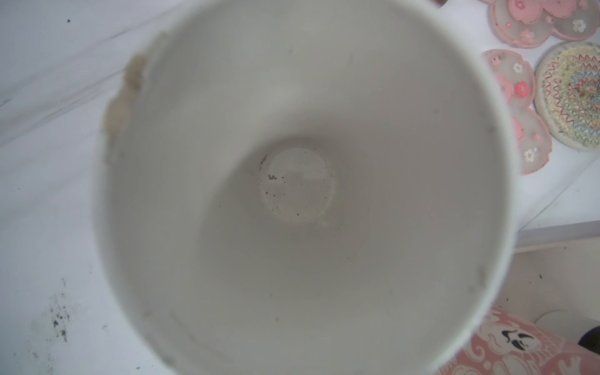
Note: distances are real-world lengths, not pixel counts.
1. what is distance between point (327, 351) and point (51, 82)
30.0 cm.
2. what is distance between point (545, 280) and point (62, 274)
42.9 cm.
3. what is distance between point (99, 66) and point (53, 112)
5.6 cm.
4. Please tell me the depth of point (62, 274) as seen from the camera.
17.9 cm.
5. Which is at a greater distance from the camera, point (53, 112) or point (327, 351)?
Point (53, 112).
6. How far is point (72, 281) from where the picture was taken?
17.9 cm.
